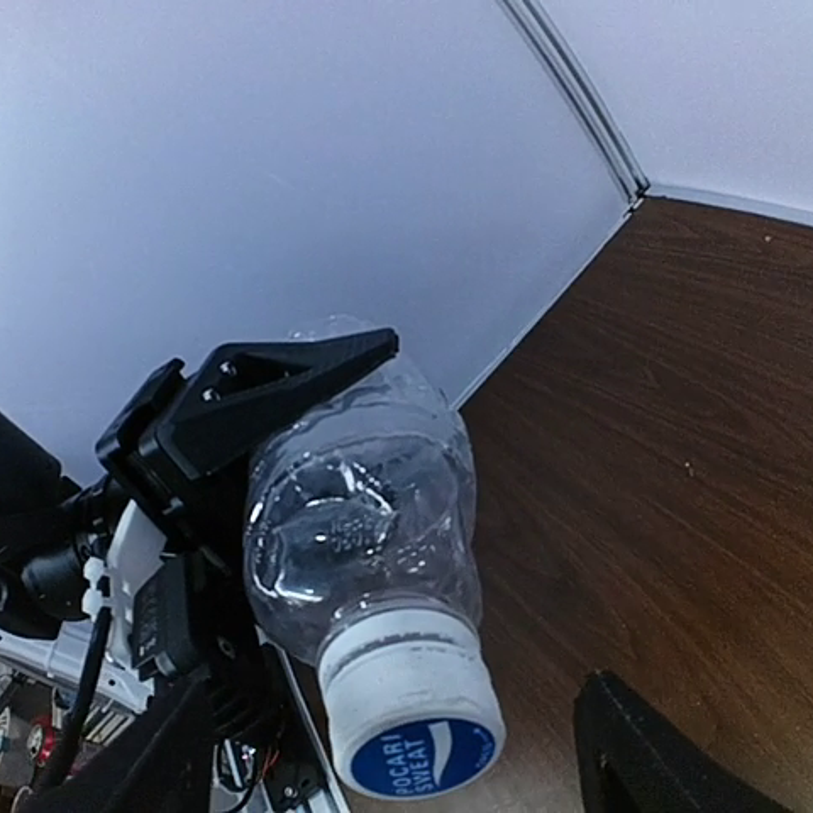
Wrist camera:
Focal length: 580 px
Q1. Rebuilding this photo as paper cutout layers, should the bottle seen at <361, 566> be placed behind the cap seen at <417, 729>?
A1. yes

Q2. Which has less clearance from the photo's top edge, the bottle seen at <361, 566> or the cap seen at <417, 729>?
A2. the bottle

